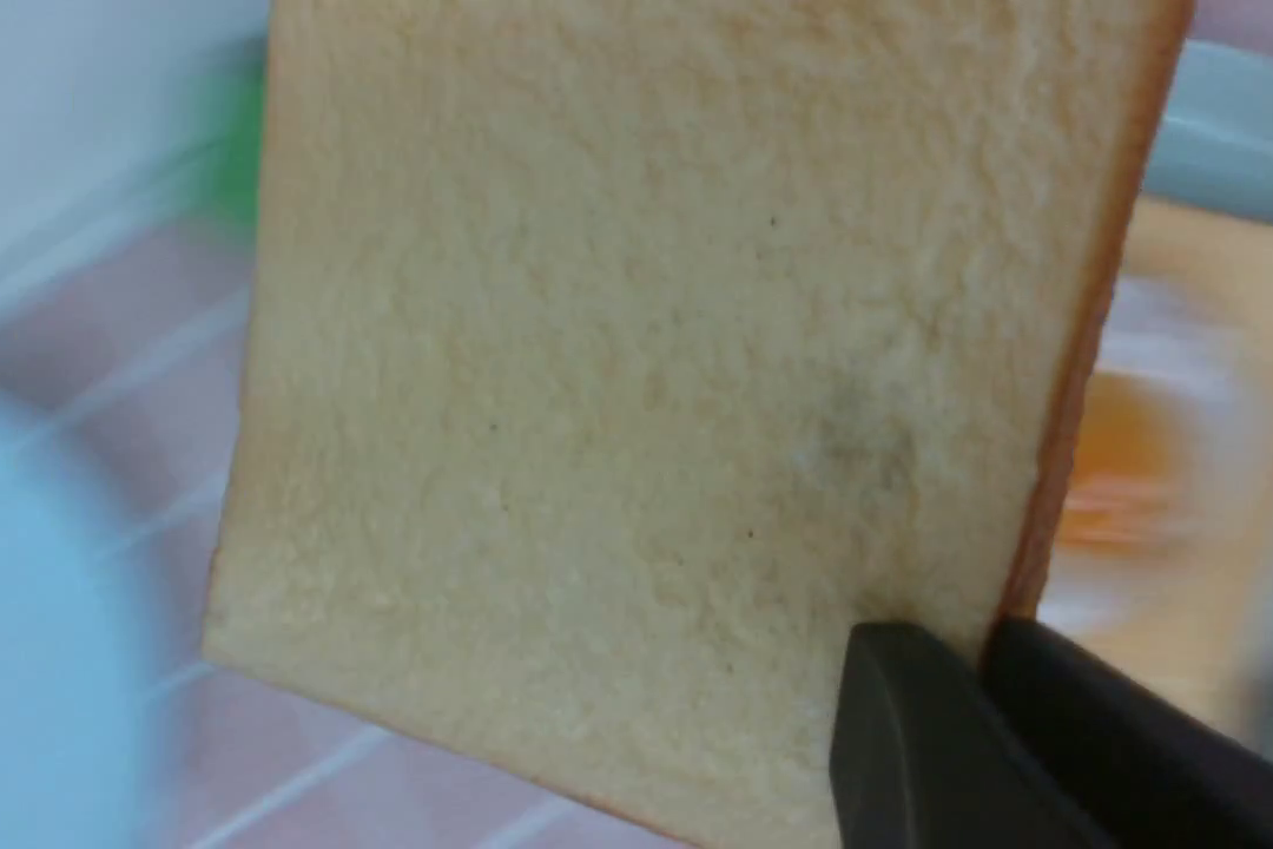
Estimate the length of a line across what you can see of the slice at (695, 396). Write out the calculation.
Physical size ≈ 9.3 cm
Endpoints: (249, 348), (1073, 438)
Apparent size = √((1073 − 249)² + (438 − 348)²) = 829 px
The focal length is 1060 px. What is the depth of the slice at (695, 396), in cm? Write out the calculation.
Depth = focal length × physical size / apparent size = 1060 × 9.3 / 829 = 11.9 cm
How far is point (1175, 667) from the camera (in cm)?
23.7
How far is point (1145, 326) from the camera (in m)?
0.242
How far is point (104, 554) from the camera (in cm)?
27.9
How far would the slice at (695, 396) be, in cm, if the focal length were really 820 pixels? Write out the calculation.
Depth = focal length × physical size / apparent size = 820 × 9.3 / 829 = 9.2 cm
